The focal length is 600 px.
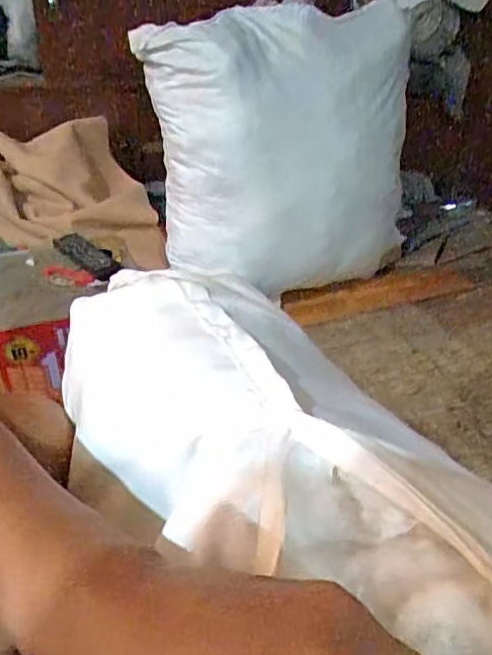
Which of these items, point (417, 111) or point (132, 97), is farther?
point (417, 111)

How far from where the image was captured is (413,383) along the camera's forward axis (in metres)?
1.099

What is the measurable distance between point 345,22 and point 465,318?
619 mm

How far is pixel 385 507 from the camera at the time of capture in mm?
251

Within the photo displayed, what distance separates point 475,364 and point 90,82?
38.18 inches

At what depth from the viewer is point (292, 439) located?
0.276 metres

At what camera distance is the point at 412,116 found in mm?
1374

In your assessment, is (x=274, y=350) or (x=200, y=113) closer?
(x=274, y=350)

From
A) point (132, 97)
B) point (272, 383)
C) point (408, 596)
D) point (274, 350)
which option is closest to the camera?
point (408, 596)

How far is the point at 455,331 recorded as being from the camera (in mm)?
1219

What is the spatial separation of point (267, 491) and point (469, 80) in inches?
51.82

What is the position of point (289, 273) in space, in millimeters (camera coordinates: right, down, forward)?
(98, -121, 1356)

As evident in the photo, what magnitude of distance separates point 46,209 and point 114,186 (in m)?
0.147

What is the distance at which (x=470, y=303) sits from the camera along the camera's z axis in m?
1.260

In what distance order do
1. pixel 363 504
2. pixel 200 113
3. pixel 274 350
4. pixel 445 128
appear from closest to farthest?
pixel 363 504, pixel 274 350, pixel 200 113, pixel 445 128

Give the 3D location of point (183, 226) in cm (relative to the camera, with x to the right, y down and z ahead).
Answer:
(-12.0, -19.4, 116.1)

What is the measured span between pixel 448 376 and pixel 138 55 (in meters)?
0.827

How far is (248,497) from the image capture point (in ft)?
0.849

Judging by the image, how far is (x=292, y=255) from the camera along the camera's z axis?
1320mm

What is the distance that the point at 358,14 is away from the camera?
1116 mm

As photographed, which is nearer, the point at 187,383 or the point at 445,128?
the point at 187,383

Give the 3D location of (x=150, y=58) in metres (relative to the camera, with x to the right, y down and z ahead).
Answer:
(-0.173, -0.487, 1.103)

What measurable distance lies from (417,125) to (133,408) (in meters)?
1.237
